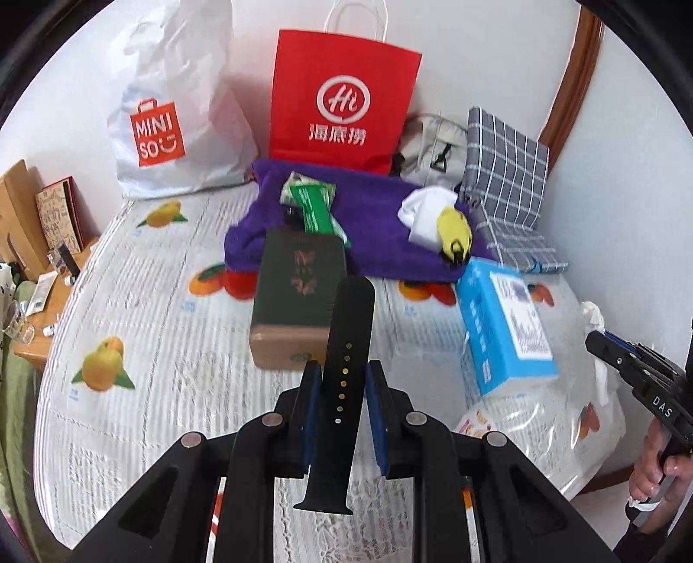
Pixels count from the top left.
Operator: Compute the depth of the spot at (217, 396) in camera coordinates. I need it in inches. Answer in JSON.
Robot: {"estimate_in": 8.0}
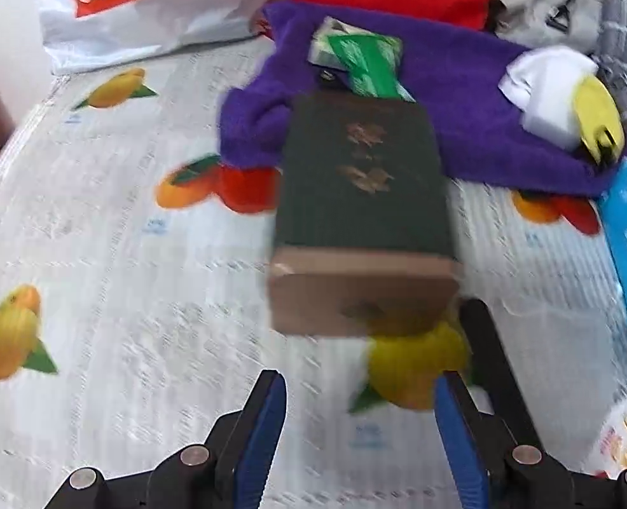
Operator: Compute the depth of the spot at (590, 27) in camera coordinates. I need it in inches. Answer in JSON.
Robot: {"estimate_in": 12.8}
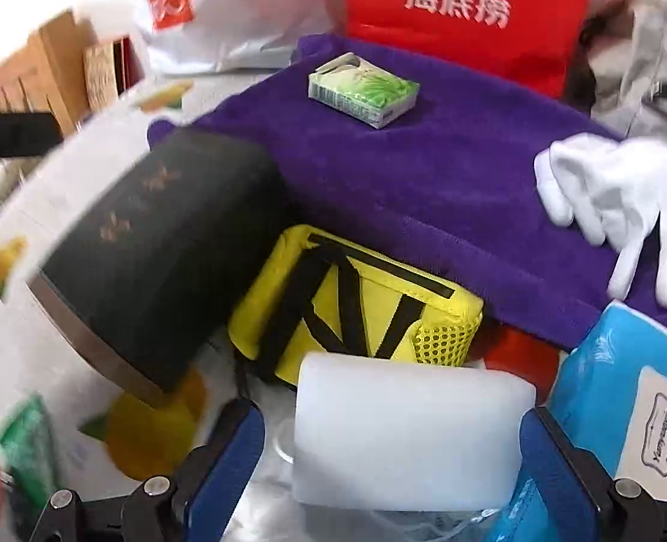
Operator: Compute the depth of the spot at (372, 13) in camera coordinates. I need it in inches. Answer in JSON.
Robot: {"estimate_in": 12.1}
